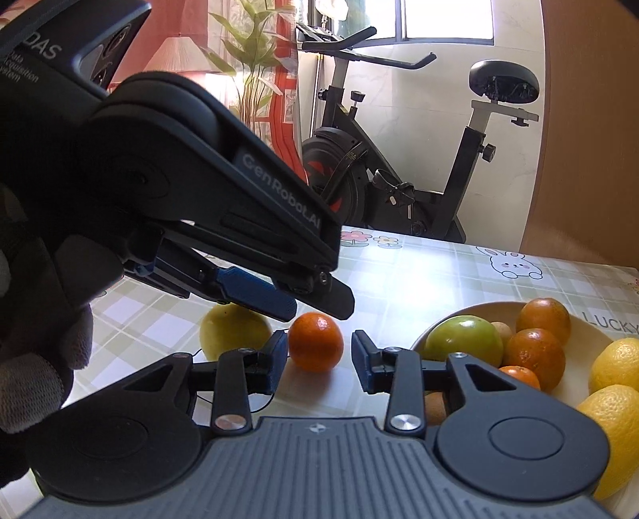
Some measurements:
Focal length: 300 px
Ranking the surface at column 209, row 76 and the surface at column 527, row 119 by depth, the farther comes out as the surface at column 209, row 76.
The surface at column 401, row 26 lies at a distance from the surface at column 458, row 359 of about 158.5cm.
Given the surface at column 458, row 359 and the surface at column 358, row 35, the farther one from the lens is the surface at column 358, row 35.
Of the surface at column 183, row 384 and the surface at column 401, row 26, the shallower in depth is the surface at column 183, row 384.
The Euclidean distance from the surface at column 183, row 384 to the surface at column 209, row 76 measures 102.0cm.
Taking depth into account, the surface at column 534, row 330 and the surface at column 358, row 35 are 86.4cm apart.
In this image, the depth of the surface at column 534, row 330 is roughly 13.9cm.
